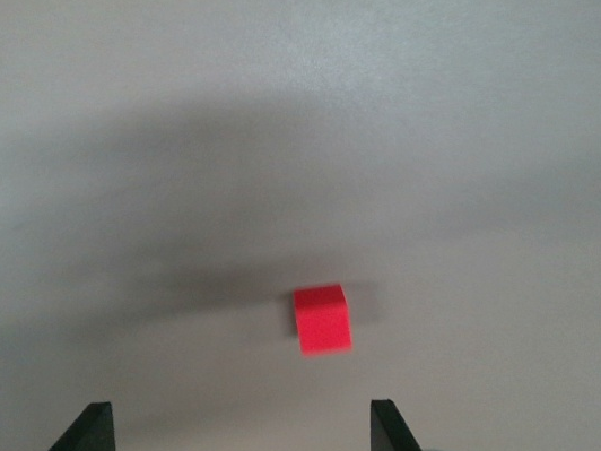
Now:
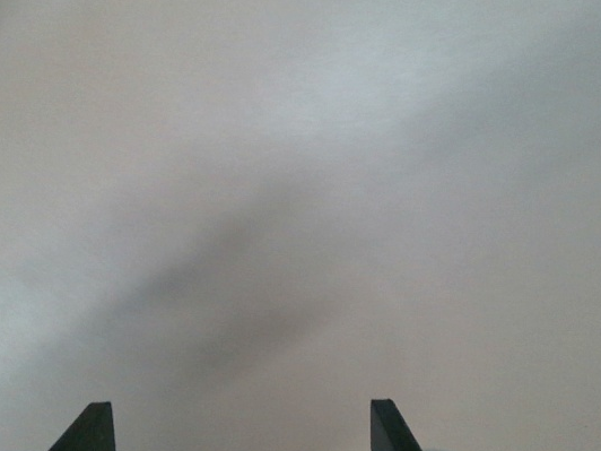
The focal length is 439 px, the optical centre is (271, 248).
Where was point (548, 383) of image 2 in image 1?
[299, 388]
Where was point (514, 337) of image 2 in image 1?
[277, 333]
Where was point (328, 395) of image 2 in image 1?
[69, 335]
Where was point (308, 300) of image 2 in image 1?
[67, 226]
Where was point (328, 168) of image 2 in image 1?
[117, 83]
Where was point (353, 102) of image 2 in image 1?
[162, 12]
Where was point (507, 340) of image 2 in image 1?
[269, 334]
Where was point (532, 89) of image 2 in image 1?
[364, 72]
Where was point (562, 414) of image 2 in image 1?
[304, 420]
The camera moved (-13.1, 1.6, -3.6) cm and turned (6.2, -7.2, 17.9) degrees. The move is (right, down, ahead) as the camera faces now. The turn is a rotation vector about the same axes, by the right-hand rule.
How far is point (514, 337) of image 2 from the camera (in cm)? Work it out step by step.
Match in image 1: (277, 333)
Lens distortion: small
Without the rotation = (277, 333) rotated by (-6.2, 7.2, -17.9) degrees = (367, 369)
Shift in x = 367 − 514 = -147 px
Pixels from centre = 367 − 271 = 96 px
Depth = (focal length × move right − pixels from centre × move ahead) / shift = (439 × (-13.1) − 96 × (-3.6)) / (-147) = (-5750.9 − (-345.6)) / (-147) = -5405.3 / (-147) = 36.8 cm
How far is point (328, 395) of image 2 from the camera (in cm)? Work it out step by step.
Match in image 1: (69, 335)
Lens distortion: small
Without the rotation = (69, 335) rotated by (-6.2, 7.2, -17.9) degrees = (169, 430)
Shift in x = 169 − 328 = -159 px
Pixels from centre = 169 − 271 = -102 px
Depth = (focal length × move right − pixels from centre × move ahead) / shift = (439 × (-13.1) − (-102) × (-3.6)) / (-159) = (-5750.9 − 367.2) / (-159) = -6118.1 / (-159) = 38.5 cm
